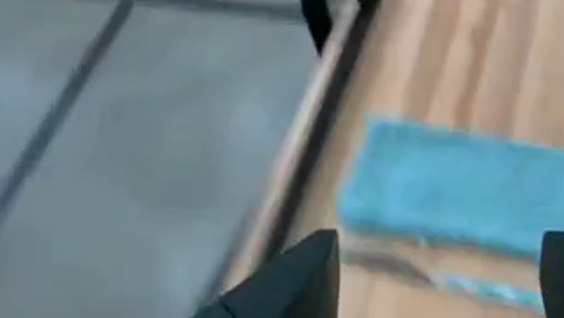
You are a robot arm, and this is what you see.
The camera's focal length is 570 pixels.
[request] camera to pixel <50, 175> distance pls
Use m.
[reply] 1.986 m.
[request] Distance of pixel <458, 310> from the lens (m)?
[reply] 0.487 m.
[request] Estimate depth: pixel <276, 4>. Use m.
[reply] 2.112 m.
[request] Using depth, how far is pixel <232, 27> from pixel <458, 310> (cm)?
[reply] 174.4 cm.
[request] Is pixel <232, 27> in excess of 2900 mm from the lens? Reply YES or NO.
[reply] NO.
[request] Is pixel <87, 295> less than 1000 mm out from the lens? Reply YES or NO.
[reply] NO.
